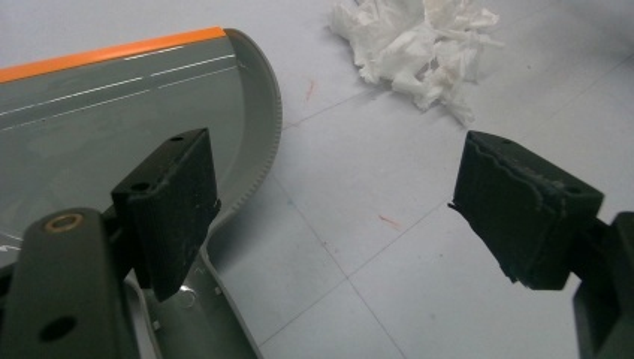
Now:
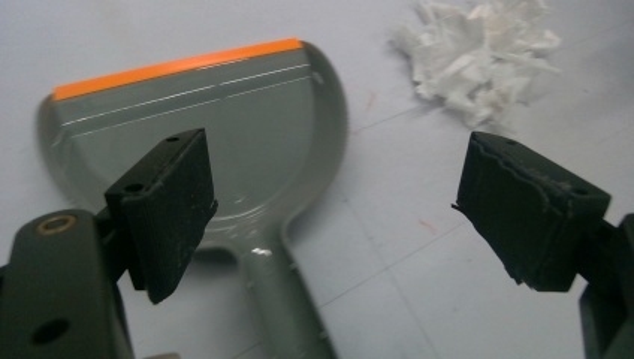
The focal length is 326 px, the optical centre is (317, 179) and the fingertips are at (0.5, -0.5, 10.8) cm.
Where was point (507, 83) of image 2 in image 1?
[454, 57]
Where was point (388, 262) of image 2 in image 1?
[347, 270]
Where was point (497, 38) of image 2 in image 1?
[436, 14]
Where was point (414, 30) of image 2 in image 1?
[350, 10]
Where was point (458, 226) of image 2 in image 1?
[423, 218]
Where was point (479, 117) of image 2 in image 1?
[430, 97]
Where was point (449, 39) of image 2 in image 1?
[388, 17]
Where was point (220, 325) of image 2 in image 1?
out of view
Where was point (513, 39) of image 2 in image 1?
[453, 15]
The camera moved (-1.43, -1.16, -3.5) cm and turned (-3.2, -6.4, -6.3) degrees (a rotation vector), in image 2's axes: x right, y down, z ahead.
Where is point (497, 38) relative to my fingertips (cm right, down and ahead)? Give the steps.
Match in image 1: (436, 14)
Lens distortion: small
Corrected for the turn = (436, 14) rotated by (3.2, 6.4, 6.3) degrees = (504, -2)
Disparity in y = -2 - 38 = -40 px
Pixels from centre = -2 - 179 = -181 px
Depth = (focal length · move down - pixels from centre · move ahead) / disparity = (326 · (-1.16) - (-181) · (-3.5)) / (-40) = (-378.16 - 633.5) / (-40) = -1011.66 / (-40) = 25.3 cm
Right of the camera ≈ 14.2 cm
Down from the camera ≈ -11.1 cm
From the fingertips = (right, down, depth) - fingertips = (14.2, -11.1, 25.3) - (0.5, -0.5, 10.8) = (13.7, -10.6, 14.5) cm
Between the fingers? no
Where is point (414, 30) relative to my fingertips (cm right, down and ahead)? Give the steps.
Match in image 1: (350, 10)
Lens distortion: small
Corrected for the turn = (350, 10) rotated by (3.2, 6.4, 6.3) degrees = (410, -11)
Disparity in y = -11 - 30 = -41 px
Pixels from centre = -11 - 179 = -190 px
Depth = (focal length · move down - pixels from centre · move ahead) / disparity = (326 · (-1.16) - (-190) · (-3.5)) / (-41) = (-378.16 - 665) / (-41) = -1043.16 / (-41) = 25.4 cm
Right of the camera ≈ 7.7 cm
Down from the camera ≈ -11.7 cm
From the fingertips = (right, down, depth) - fingertips = (7.7, -11.7, 25.4) - (0.5, -0.5, 10.8) = (7.2, -11.2, 14.6) cm
Between the fingers? no
